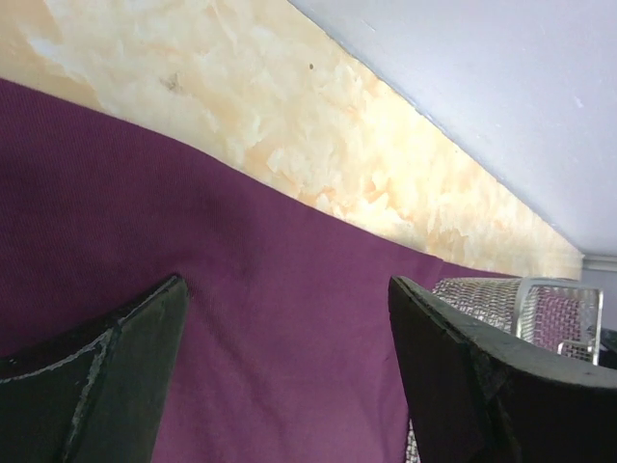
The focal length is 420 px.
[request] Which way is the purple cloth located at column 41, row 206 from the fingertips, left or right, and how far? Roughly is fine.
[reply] 68 millimeters left.
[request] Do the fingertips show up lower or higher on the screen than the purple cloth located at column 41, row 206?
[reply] Lower.
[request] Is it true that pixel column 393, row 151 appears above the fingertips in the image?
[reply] Yes.
